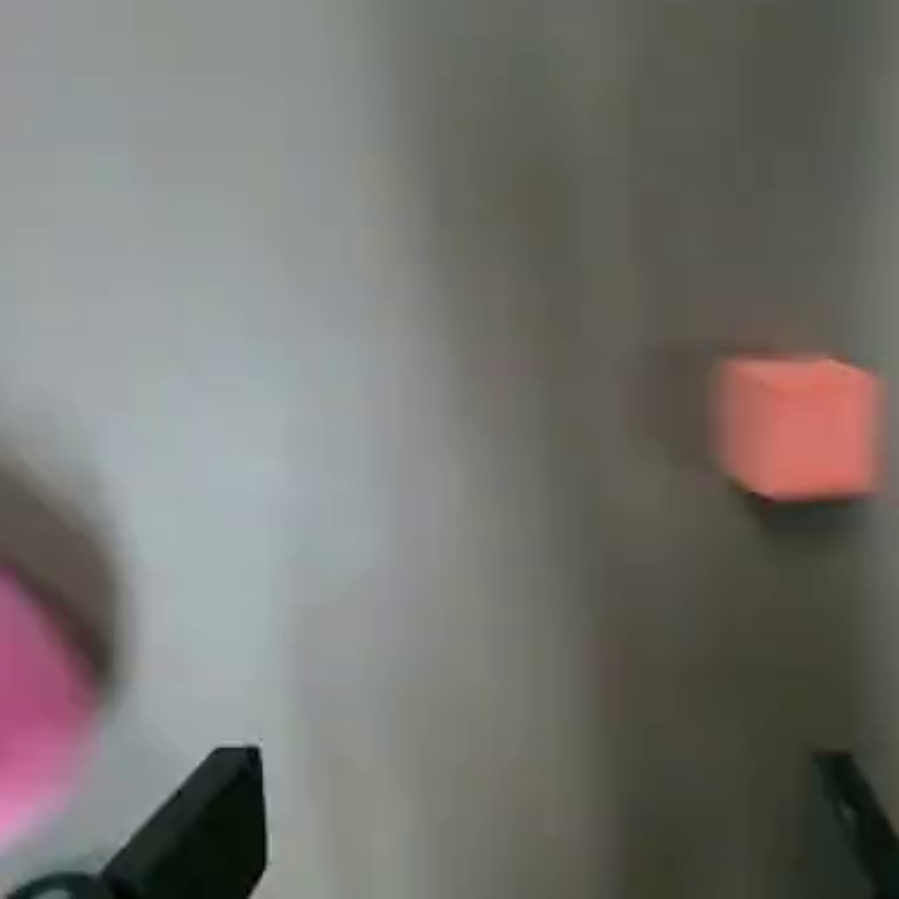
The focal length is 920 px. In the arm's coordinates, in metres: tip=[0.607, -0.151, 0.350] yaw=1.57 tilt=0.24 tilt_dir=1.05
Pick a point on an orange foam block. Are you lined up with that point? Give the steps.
Orange foam block: pixel (798, 417)
Where the gripper would land: (447, 406)
Offset right in the image ~ 0.178 m
Offset up in the image ~ -0.004 m
Image right, in the arm's axes = (cos(yaw), sin(yaw)) = (cos(1.57), sin(1.57)) = (0.001, 1.000)
Image up, in the arm's axes = (-sin(yaw), cos(yaw)) = (-1.000, 0.001)
Move = offset right * image right + offset up * image up = 0.178 * (0.001, 1.000) + (-0.004) * (-1.000, 0.001) = (0.004, 0.178) m
Target = tip + move = (0.607, -0.151) + (0.004, 0.178) = (0.611, 0.027) m
Distance to move = sqrt(0.004**2 + 0.178**2) = 0.178 m
Lined up (within 0.02 m)? 0.178 >= 0.02, so no
